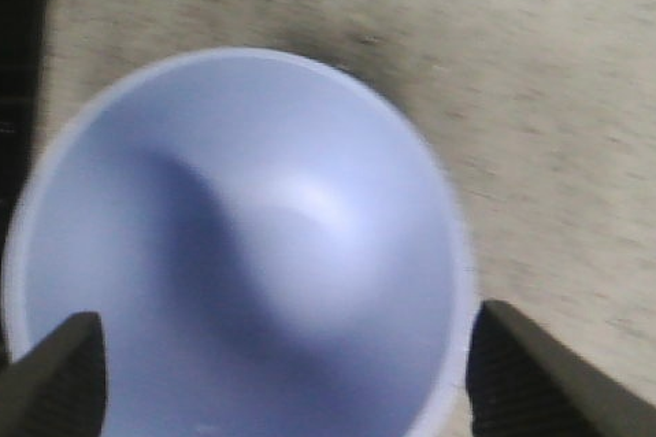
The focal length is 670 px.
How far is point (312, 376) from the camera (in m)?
0.257
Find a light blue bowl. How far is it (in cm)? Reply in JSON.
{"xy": [252, 218], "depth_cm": 28.1}
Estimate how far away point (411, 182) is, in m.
0.224
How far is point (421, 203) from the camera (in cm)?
22.3
